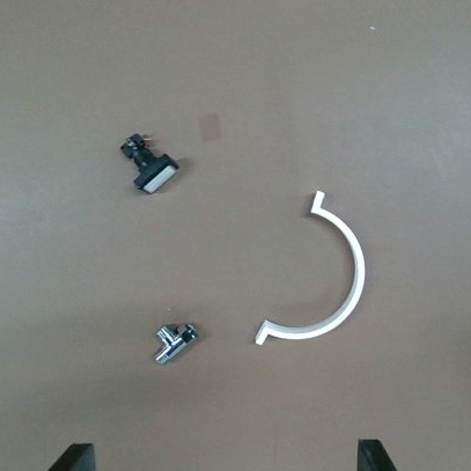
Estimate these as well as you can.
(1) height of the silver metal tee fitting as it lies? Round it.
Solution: 0.02m
